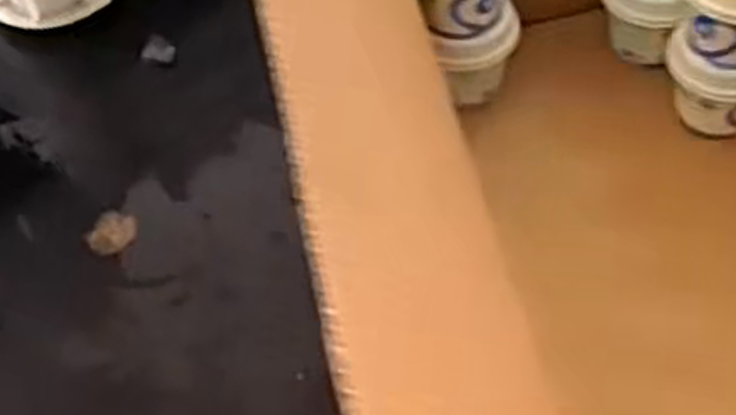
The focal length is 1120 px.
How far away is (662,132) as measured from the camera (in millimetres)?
717

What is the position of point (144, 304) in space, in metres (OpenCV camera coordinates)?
(-0.136, 0.059, 0.700)

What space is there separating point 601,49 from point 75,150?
16.58 inches

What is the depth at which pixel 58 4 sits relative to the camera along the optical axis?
82.9 cm

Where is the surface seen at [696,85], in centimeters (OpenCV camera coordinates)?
(20.6, -7.7, 69.1)

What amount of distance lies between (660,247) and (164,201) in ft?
1.049

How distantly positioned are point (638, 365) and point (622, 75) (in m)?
0.208

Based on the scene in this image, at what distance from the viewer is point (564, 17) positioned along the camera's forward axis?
30.30 inches

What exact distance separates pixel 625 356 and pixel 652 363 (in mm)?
16

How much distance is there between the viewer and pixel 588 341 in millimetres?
661

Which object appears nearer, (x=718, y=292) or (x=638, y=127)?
(x=718, y=292)

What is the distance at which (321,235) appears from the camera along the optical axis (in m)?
0.379

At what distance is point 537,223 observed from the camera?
0.686 metres

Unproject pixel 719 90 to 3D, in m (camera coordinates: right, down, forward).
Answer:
(0.219, -0.073, 0.686)

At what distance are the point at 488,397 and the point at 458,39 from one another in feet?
1.002

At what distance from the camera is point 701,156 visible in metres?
0.699

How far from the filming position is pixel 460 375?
0.438 meters

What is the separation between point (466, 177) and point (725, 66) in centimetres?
24.4

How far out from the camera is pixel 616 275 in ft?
2.195
